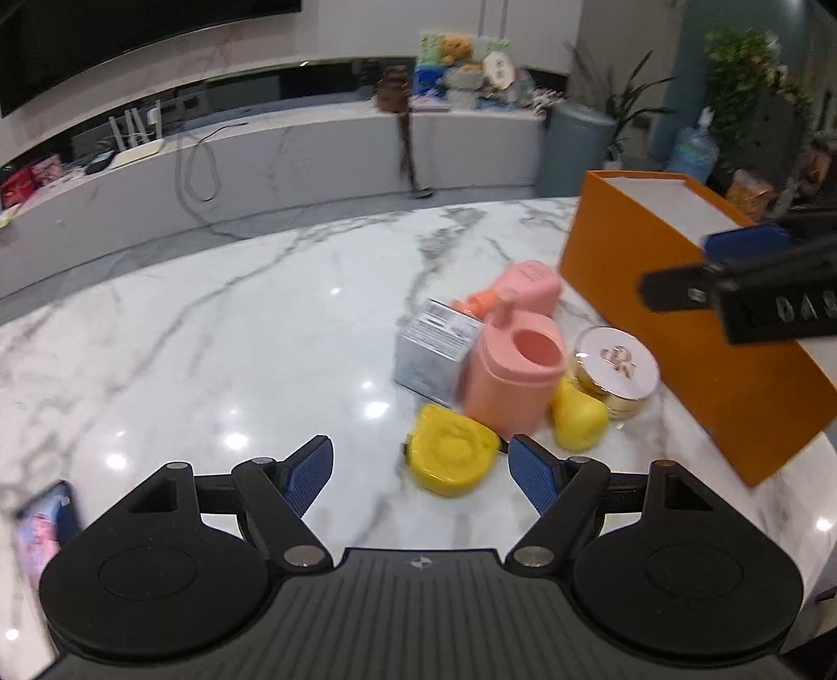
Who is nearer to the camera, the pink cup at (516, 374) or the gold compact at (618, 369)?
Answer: The pink cup is the nearer one.
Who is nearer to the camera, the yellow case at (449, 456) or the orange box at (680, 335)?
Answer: The yellow case is the nearer one.
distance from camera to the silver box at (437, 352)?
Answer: Its depth is about 24 cm.
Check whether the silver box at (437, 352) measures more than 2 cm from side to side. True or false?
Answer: True.
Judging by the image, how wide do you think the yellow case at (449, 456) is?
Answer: I'd estimate 5 cm.
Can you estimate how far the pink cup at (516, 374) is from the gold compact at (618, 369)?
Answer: Just about 11 cm.
